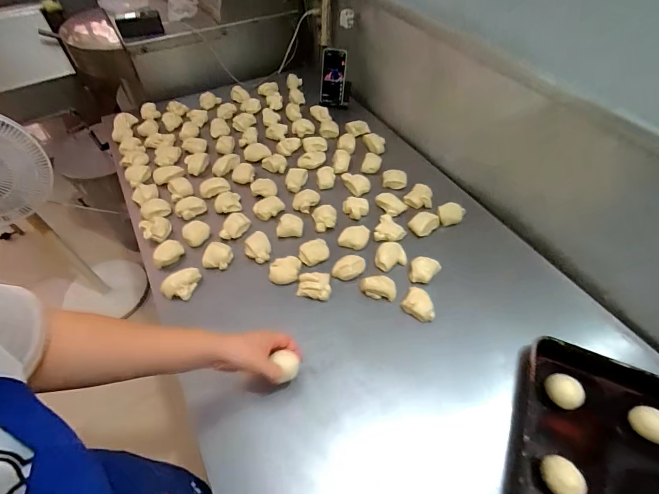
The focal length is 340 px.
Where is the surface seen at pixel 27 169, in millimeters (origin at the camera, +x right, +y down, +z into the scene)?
(-914, -235, 1037)

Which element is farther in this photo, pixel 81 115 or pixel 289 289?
pixel 81 115

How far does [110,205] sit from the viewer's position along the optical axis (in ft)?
4.907

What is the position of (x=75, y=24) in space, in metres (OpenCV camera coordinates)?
(-1.493, -1.310, 2.016)

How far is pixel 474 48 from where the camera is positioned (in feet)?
3.167

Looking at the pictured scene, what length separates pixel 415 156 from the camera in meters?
0.993

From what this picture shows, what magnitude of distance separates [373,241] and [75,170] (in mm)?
1350

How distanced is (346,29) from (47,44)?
1465mm

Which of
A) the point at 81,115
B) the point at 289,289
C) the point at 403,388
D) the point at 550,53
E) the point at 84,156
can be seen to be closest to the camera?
the point at 403,388

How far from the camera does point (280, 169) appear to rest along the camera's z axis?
94.6 centimetres

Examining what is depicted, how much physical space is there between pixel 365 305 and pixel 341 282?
0.237 feet

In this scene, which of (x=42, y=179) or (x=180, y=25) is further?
(x=180, y=25)

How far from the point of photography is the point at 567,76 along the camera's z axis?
42.48 inches

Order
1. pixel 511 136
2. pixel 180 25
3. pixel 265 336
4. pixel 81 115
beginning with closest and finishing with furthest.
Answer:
pixel 265 336 < pixel 511 136 < pixel 180 25 < pixel 81 115

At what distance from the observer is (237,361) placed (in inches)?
19.76

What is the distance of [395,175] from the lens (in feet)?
2.985

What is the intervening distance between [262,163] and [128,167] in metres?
0.380

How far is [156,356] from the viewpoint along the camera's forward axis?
1.479ft

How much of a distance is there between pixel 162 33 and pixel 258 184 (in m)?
0.746

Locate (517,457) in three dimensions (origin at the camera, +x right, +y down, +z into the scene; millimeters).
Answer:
(299, 335, 544)

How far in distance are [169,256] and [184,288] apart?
4.10 inches

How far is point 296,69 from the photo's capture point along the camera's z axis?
1.600m

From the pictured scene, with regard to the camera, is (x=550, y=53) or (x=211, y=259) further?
(x=550, y=53)
